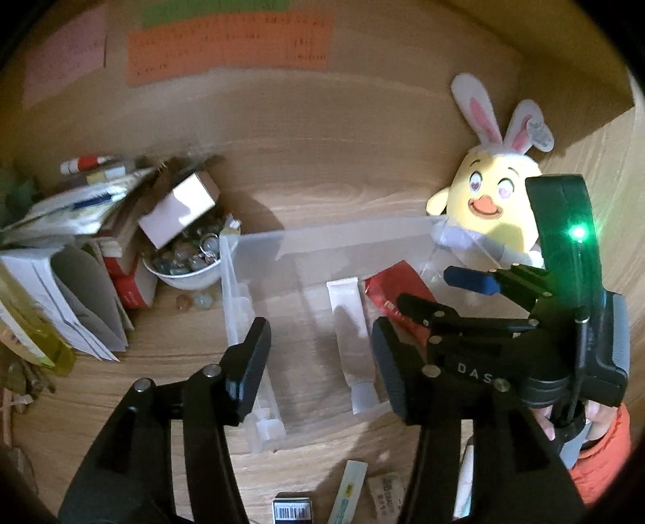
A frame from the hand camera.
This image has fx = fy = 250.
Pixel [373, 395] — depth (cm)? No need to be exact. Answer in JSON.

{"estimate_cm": 16}

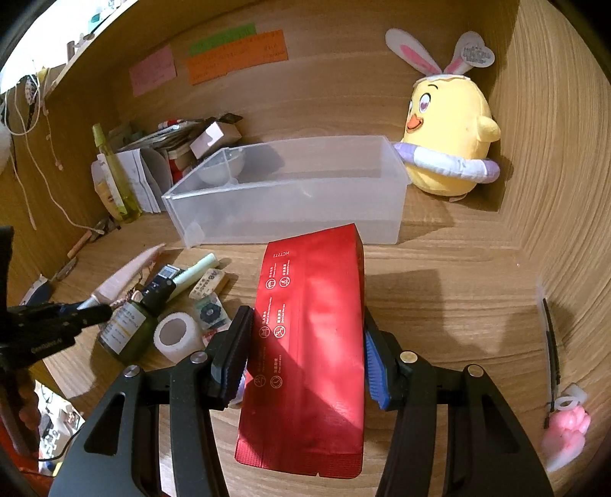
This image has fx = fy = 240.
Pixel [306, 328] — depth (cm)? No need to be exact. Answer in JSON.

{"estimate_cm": 10}

